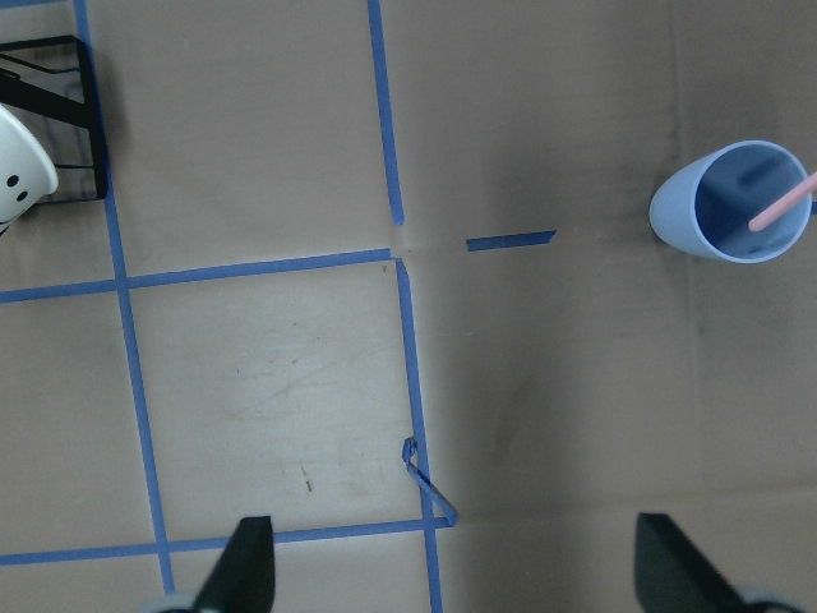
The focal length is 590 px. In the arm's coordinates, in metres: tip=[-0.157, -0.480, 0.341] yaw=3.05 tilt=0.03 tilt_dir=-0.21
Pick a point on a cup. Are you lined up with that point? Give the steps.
Cup: pixel (728, 203)
Going straight down, the gripper lands at: (439, 335)
Error right in the image ≈ 0.226 m
Error up in the image ≈ 0.105 m
Image right, in the arm's axes = (cos(yaw), sin(yaw)) = (cos(3.05), sin(3.05)) = (-0.996, 0.091)
Image up, in the arm's axes = (-sin(yaw), cos(yaw)) = (-0.091, -0.996)
Move = error right · image right + error up · image up = 0.226 · (-0.996, 0.091) + 0.105 · (-0.091, -0.996) = (-0.235, -0.084) m
Target = tip + move = (-0.157, -0.480) + (-0.235, -0.084) = (-0.392, -0.564) m
Length of the move = √((-0.235)² + (-0.084)²) = 0.250 m
Lined up (within 0.02 m)? 0.250 ≥ 0.02, so no
